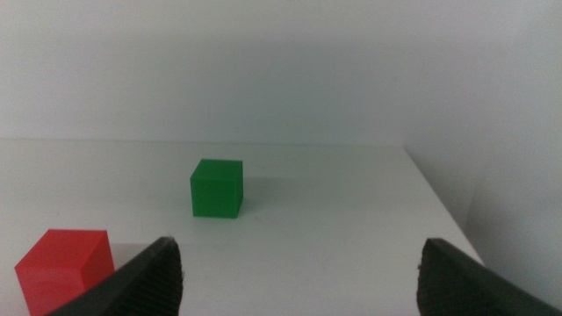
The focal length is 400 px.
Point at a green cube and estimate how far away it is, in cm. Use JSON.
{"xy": [216, 188], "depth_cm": 45.6}
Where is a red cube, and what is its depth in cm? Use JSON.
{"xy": [64, 269], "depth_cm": 31.5}
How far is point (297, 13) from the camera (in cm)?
58.2
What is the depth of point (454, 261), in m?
0.099
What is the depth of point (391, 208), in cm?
50.9
